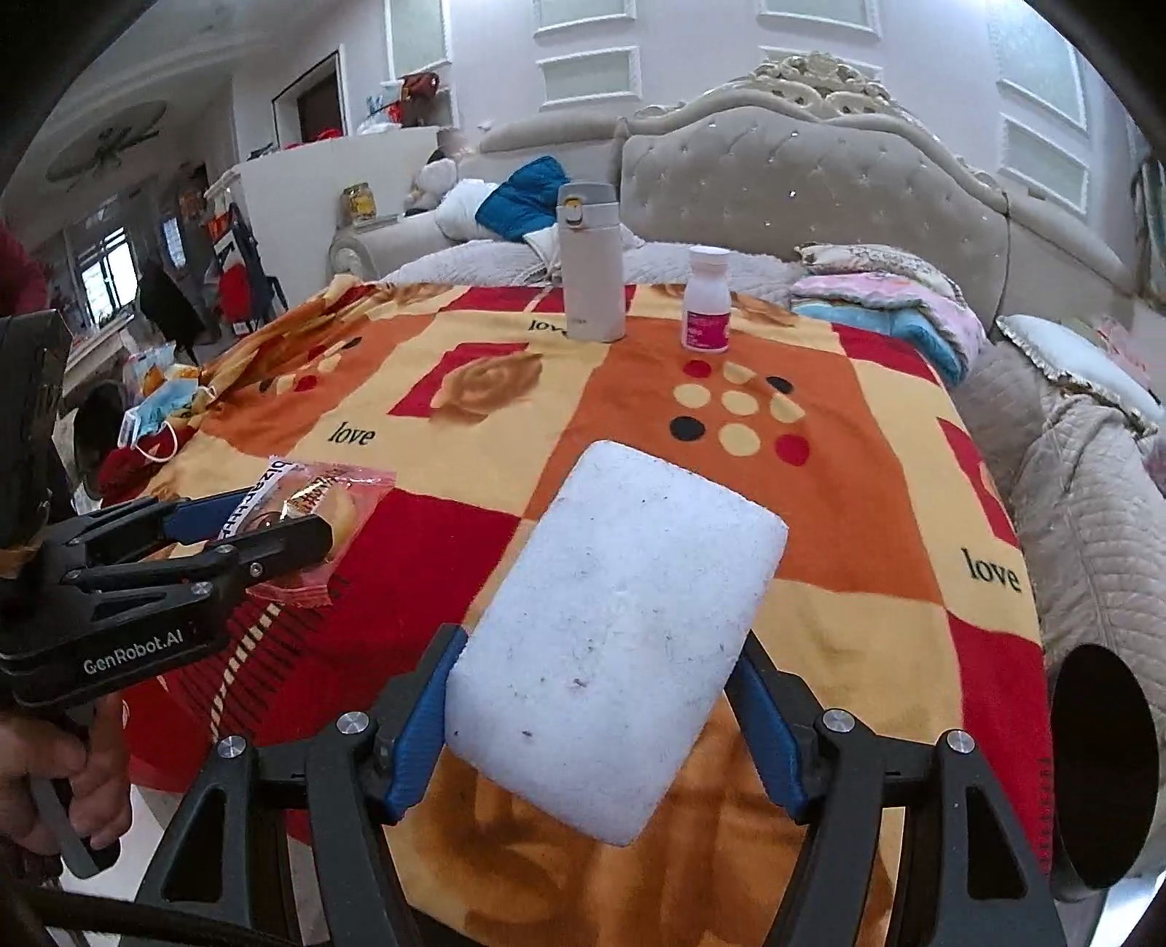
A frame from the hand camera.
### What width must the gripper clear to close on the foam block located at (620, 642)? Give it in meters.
approximately 0.054 m

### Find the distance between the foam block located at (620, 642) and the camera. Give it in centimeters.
approximately 8.8 cm

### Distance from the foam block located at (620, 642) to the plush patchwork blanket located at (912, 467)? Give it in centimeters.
approximately 31.0 cm

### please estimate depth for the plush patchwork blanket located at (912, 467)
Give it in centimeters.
approximately 27.4 cm

